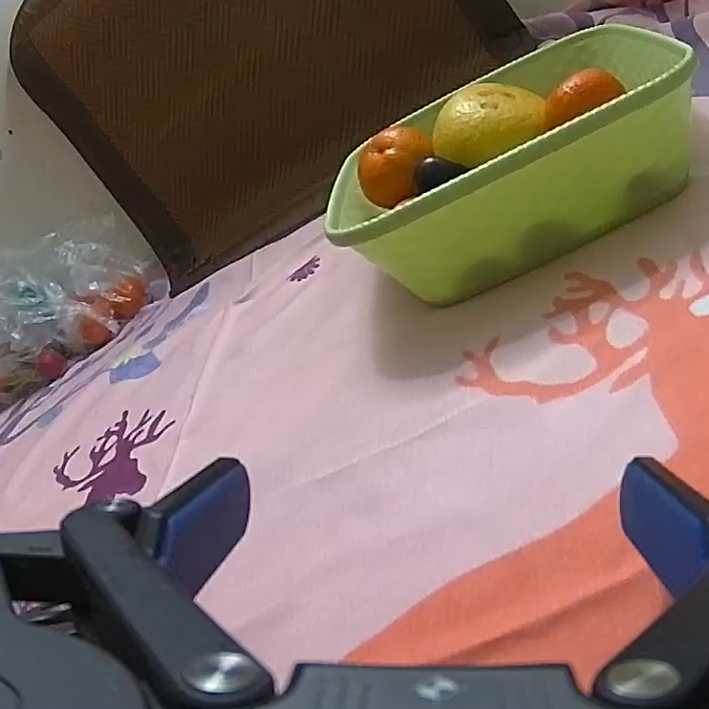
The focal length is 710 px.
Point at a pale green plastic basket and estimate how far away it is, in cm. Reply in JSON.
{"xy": [535, 203], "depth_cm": 26.3}
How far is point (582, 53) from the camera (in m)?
0.38
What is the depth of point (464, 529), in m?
0.19
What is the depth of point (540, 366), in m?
0.23
